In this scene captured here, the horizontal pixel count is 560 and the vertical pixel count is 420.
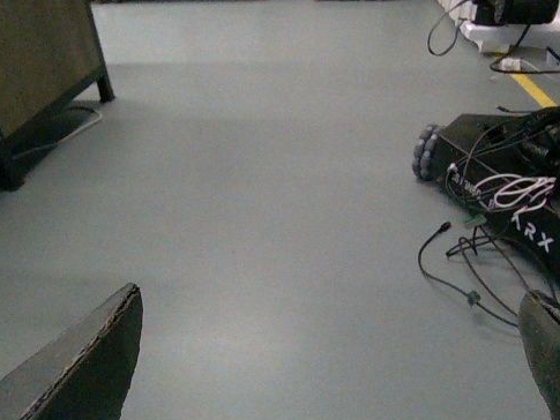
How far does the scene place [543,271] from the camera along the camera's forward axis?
86.1 centimetres

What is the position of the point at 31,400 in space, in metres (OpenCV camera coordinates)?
(-0.036, 0.028, 0.067)

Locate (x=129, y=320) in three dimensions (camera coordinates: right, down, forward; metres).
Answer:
(-0.030, 0.022, 0.093)

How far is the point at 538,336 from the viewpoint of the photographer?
0.298 ft

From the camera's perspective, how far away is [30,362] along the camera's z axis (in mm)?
75

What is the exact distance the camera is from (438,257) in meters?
0.925

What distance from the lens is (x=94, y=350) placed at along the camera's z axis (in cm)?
8.0

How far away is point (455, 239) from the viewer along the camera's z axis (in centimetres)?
97.6

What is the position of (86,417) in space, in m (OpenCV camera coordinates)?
(-0.033, 0.035, 0.079)

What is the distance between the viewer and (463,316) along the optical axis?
0.794m

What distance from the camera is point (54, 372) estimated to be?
7.3 centimetres

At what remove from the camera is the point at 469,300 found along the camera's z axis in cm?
82.1

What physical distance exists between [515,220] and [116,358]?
0.938 m
